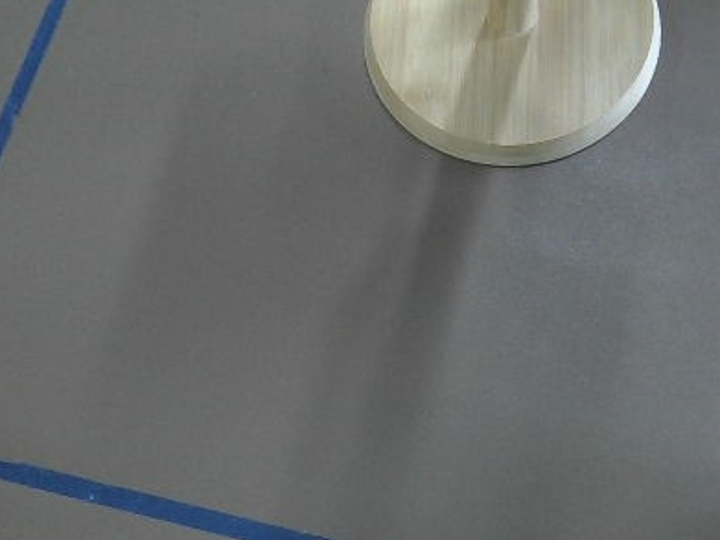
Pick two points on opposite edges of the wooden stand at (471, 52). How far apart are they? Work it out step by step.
Real size: about 14.8 cm
Edges: (365, 52), (658, 52)
Size in the image = 658 - 365 = 293 px
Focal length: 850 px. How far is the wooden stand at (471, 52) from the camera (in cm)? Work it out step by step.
Distance from the camera = focal length * real size / size in the image = 850 * 14.8 / 293 = 42.9 cm
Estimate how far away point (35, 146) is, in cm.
43.9
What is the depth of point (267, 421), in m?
0.397
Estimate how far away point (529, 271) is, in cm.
41.1
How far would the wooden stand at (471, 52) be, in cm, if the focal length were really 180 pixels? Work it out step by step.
Distance from the camera = focal length * real size / size in the image = 180 * 14.8 / 293 = 9.1 cm
